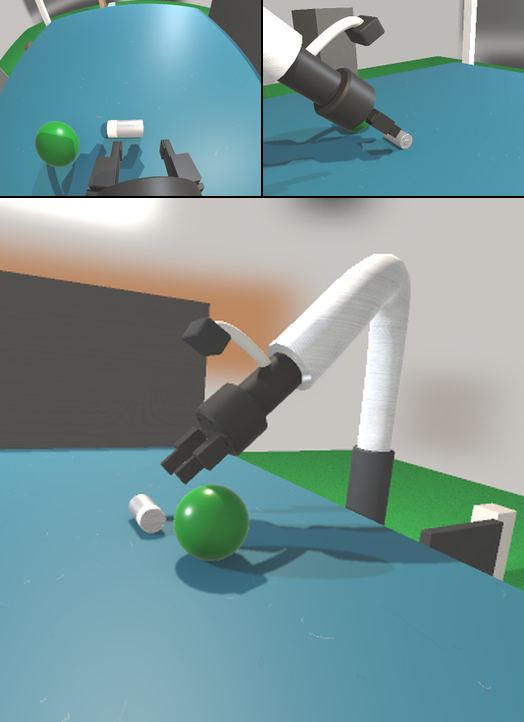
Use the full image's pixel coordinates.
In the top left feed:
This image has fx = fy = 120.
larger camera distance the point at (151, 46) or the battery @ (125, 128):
point at (151, 46)
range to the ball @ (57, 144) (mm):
121
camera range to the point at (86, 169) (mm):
157
